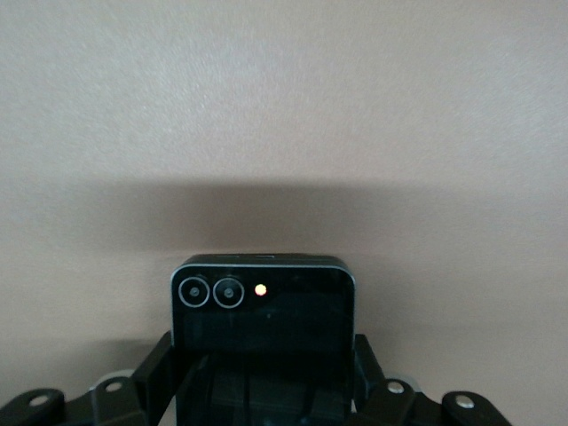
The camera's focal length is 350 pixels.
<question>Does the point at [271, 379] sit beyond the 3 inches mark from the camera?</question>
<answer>yes</answer>
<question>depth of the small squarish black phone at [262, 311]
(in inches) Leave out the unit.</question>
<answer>5.2</answer>
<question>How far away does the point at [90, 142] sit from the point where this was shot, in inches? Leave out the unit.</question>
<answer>5.2</answer>
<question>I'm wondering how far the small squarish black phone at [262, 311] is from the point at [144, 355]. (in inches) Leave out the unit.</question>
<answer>2.5</answer>
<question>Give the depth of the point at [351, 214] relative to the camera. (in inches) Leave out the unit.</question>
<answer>6.1</answer>
